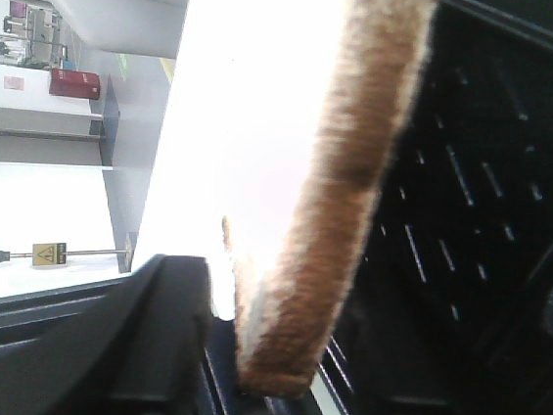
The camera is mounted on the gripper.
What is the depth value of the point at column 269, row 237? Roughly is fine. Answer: Maybe 4 inches.
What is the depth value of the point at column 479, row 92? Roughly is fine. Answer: Maybe 5 inches.
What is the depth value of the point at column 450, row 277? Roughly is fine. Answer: Maybe 5 inches.
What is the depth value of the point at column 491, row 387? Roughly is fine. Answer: Maybe 3 inches.
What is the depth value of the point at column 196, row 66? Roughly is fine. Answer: Maybe 19 inches.
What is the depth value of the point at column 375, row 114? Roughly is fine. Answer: Maybe 3 inches.
